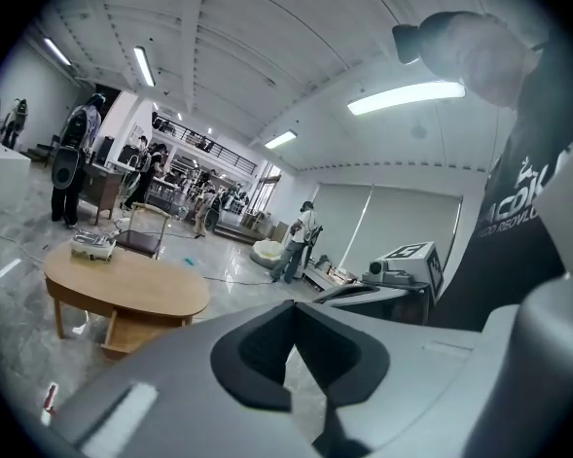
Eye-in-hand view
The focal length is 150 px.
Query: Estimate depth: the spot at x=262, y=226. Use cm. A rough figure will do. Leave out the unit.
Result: 562
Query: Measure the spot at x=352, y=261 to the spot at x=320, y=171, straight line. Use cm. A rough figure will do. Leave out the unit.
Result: 276
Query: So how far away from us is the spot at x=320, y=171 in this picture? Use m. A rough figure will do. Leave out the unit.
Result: 4.15
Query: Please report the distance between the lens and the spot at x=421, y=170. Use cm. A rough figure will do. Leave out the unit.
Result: 197
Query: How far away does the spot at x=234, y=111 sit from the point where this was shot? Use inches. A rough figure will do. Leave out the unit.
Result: 110
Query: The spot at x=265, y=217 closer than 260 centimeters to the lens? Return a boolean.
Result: false
